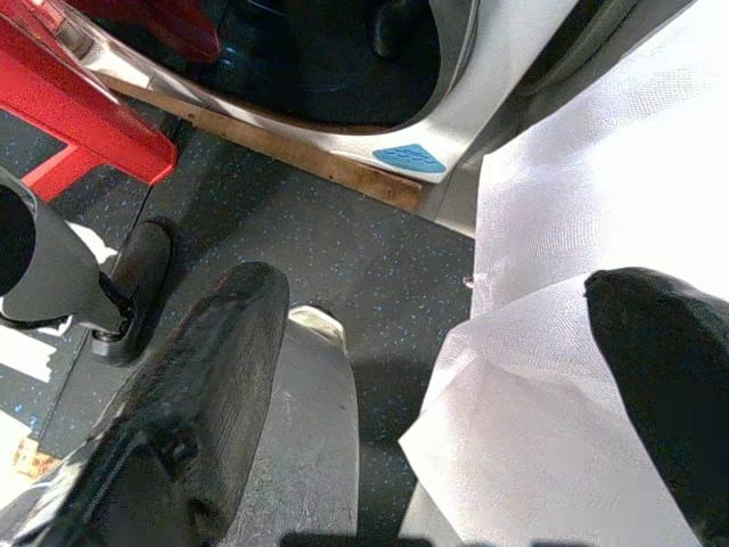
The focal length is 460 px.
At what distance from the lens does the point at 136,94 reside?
0.777 meters

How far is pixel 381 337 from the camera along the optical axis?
0.649 meters

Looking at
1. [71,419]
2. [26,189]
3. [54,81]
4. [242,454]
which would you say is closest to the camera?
[242,454]

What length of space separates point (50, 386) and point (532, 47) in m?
0.726

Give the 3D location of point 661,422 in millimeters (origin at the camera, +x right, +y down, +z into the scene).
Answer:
(51, 27, 79)

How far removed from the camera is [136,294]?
611mm

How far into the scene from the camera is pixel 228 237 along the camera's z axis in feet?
2.144

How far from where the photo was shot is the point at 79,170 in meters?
0.545

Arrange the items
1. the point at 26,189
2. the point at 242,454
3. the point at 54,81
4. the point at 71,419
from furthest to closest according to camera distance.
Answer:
1. the point at 71,419
2. the point at 54,81
3. the point at 26,189
4. the point at 242,454

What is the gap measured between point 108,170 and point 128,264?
0.512ft

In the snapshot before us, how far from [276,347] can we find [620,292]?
68 millimetres

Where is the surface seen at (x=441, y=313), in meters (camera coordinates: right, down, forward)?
(0.108, 0.064, 0.652)

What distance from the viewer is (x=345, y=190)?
0.662 metres

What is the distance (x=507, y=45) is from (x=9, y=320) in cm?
42.5

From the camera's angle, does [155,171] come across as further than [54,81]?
Yes

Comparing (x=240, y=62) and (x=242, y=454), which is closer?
(x=242, y=454)

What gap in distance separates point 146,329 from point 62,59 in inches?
13.67

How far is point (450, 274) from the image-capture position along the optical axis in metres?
0.654

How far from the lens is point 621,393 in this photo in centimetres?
9.1

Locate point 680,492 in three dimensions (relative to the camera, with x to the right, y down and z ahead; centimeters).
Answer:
(5.1, 3.6, 7.5)

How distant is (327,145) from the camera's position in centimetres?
67.7

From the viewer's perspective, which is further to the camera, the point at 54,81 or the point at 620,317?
the point at 54,81

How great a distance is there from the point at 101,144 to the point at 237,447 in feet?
1.913
